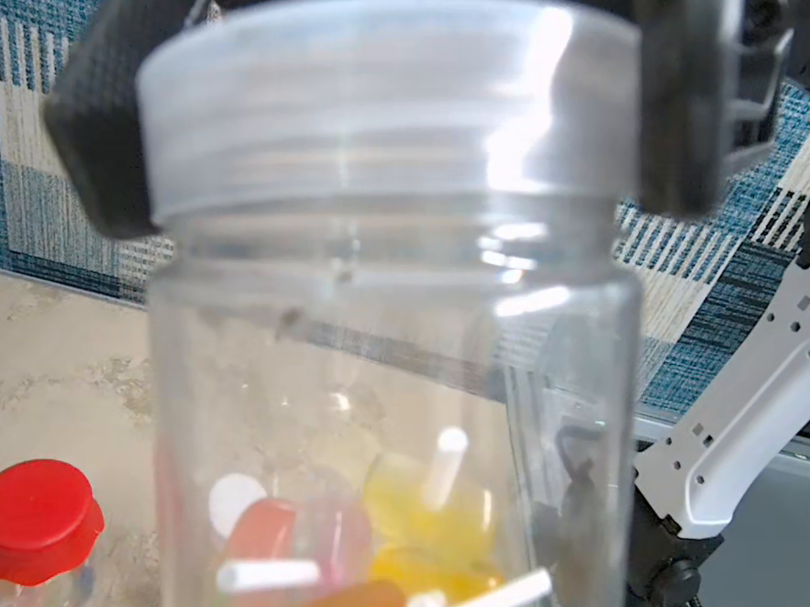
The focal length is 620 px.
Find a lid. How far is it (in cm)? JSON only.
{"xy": [40, 520], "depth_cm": 36.9}
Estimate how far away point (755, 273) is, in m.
0.696
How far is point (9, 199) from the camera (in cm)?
69.5
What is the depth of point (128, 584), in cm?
45.9
